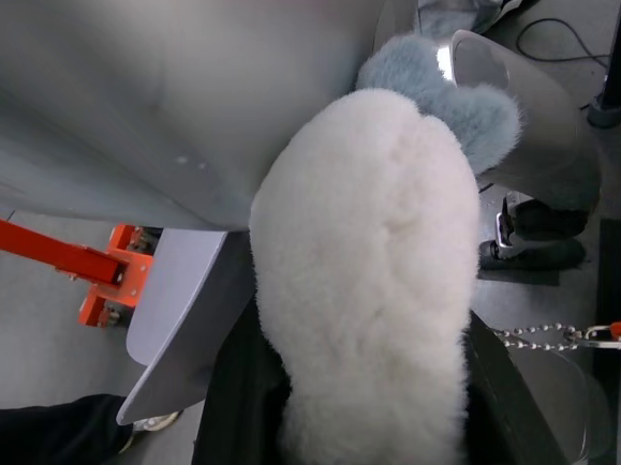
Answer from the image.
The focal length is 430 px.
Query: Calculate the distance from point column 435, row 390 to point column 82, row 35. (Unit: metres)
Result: 0.08 metres
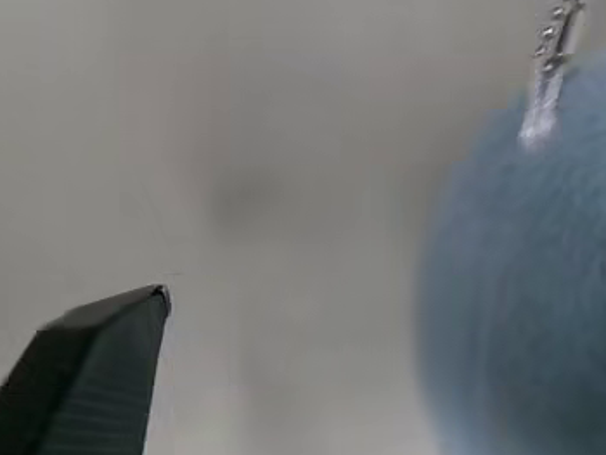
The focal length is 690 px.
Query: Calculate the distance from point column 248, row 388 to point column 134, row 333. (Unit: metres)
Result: 0.05 metres
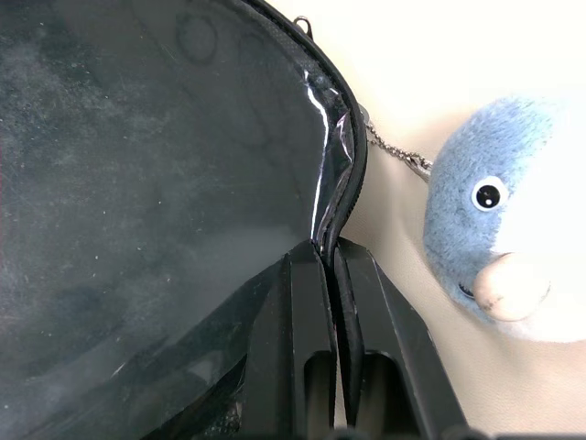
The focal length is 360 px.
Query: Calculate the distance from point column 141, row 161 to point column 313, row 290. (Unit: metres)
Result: 0.08 metres
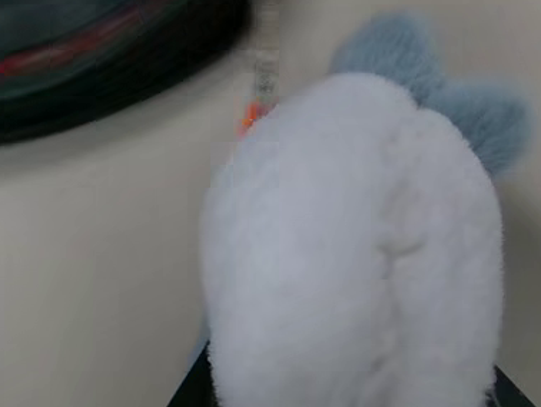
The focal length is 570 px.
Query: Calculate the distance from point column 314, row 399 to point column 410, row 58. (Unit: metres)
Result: 0.06 metres
